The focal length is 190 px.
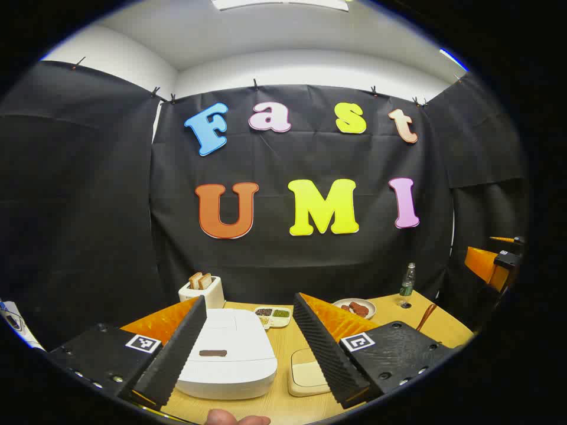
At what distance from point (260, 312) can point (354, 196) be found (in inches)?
27.81

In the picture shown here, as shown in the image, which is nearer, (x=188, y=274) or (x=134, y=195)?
(x=134, y=195)

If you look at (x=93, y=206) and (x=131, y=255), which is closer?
(x=93, y=206)

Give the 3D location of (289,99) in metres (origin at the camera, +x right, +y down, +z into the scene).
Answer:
(0.063, -0.717, 0.881)

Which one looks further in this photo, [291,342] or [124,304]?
[124,304]

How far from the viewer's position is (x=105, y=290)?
461mm

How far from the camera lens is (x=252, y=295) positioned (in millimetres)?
790

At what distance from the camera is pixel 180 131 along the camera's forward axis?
854mm

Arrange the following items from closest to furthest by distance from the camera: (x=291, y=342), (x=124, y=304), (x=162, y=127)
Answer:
(x=291, y=342)
(x=124, y=304)
(x=162, y=127)

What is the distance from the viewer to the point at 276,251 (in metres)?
0.830

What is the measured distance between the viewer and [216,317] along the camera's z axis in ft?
1.264

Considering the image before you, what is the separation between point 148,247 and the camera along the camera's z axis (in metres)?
0.735

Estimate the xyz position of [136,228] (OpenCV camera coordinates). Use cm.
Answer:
(-68.2, 8.6, 68.4)

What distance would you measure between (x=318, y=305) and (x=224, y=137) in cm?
96.8

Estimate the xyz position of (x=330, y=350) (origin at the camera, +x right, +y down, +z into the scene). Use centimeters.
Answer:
(2.7, 7.5, 6.6)

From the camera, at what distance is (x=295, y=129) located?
0.871 metres

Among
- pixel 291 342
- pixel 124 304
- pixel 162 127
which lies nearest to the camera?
pixel 291 342

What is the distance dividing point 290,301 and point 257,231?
412mm

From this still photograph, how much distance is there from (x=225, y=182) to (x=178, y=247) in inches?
17.15

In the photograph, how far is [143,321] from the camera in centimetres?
6.9

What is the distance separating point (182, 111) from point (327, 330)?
1251 millimetres

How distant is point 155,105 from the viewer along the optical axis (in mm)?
745

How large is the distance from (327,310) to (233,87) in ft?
4.257
